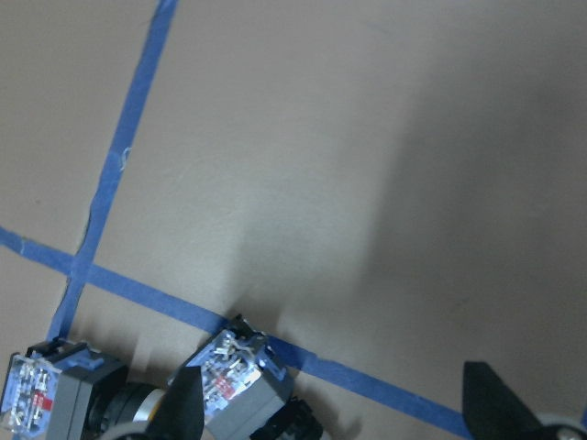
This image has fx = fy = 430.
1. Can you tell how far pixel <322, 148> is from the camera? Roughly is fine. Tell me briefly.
Measured from the camera, pixel <322, 148> is 20 cm away.
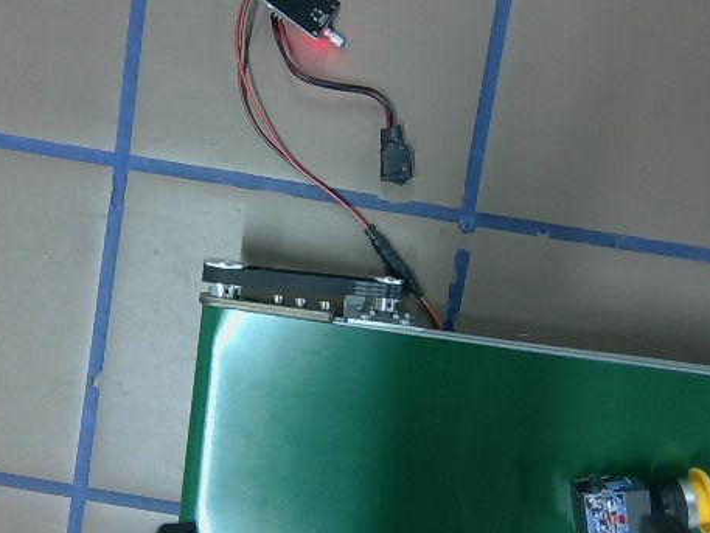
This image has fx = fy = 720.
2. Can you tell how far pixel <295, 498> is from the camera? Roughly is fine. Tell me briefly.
Measured from the camera, pixel <295, 498> is 44 cm away.
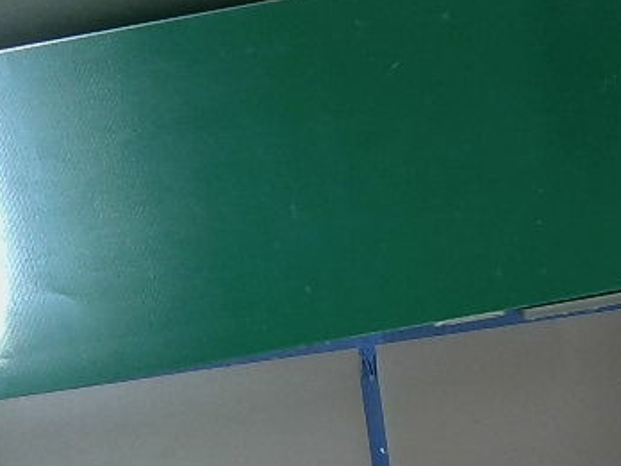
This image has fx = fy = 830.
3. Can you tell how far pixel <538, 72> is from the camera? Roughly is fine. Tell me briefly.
Measured from the camera, pixel <538, 72> is 34 cm away.
